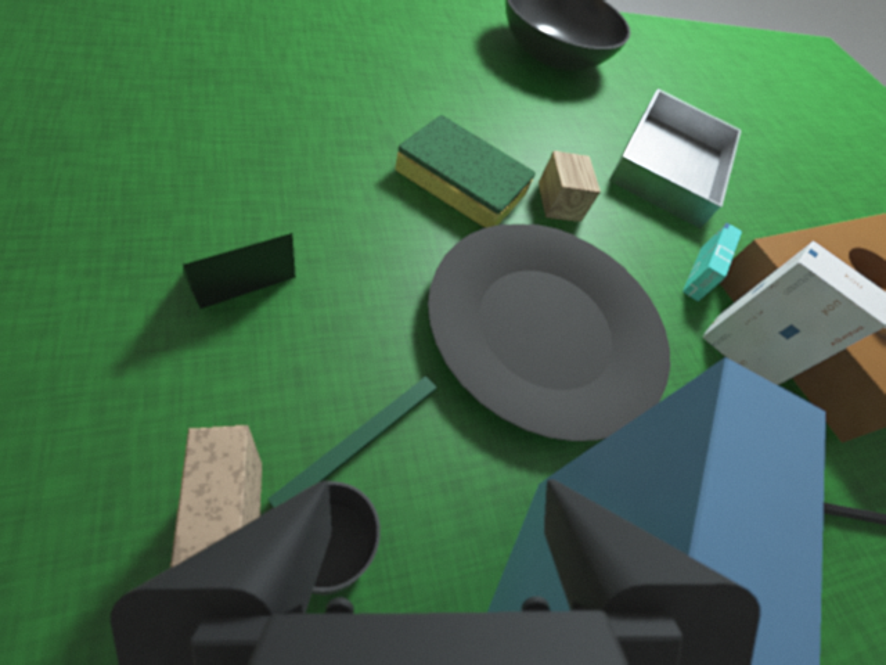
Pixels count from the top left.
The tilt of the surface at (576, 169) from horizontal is 0°.
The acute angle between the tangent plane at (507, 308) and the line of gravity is 90°.
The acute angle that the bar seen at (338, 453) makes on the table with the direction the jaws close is 44°.
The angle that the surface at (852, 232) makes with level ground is 0°.
